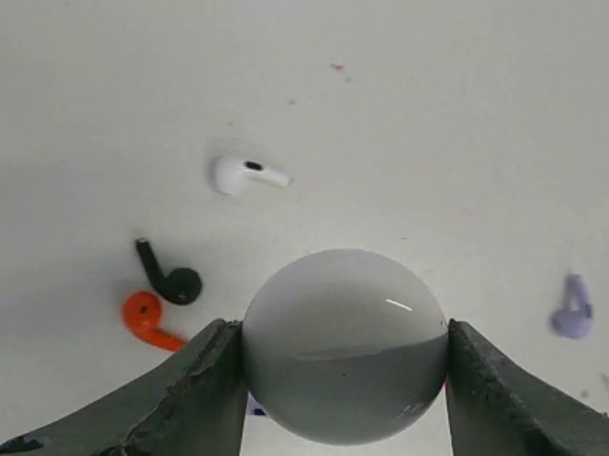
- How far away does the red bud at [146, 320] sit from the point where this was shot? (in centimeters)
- The red bud at [146, 320] sits about 23.4 cm away.
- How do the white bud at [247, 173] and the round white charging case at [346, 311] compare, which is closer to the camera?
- The closer one is the round white charging case.
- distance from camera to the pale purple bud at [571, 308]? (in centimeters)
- Roughly 29.7 cm from the viewpoint.
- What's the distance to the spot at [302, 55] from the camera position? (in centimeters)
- Approximately 27.0 cm.
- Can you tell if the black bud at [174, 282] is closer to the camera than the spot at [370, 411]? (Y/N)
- N
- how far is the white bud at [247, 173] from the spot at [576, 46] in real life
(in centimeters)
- Roughly 19.4 cm in a straight line.
